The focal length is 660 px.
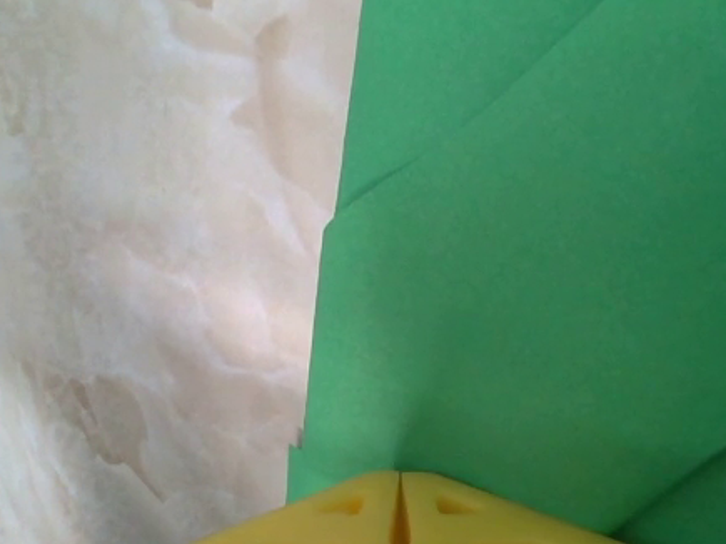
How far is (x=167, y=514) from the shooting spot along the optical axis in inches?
6.01

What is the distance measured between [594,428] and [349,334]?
0.036m

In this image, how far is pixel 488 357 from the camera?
0.077 m

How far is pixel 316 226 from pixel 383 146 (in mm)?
19

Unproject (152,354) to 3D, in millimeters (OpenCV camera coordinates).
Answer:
(-44, 17, 140)

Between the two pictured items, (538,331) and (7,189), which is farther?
(7,189)

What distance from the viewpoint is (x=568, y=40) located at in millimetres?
61

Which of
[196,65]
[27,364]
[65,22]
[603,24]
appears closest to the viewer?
[603,24]

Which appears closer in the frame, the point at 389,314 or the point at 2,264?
the point at 389,314

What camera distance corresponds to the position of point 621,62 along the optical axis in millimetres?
58

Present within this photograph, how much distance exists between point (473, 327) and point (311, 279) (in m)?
0.030

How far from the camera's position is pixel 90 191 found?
0.143 m

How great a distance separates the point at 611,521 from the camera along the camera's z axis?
0.233ft

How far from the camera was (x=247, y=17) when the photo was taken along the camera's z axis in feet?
0.310

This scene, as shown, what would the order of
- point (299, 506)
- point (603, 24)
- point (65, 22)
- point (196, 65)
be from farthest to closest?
1. point (65, 22)
2. point (196, 65)
3. point (299, 506)
4. point (603, 24)

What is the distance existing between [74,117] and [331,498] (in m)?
0.102

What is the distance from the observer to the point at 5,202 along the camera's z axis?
0.180m

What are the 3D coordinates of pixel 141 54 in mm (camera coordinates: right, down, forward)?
(-39, -38, 117)

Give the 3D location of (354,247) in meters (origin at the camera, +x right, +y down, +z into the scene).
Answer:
(-0.001, -0.003, 0.087)

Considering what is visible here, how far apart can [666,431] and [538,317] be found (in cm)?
1.7

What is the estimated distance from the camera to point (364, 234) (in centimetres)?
8.5

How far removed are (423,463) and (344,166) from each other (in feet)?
0.134

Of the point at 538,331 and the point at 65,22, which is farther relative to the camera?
the point at 65,22
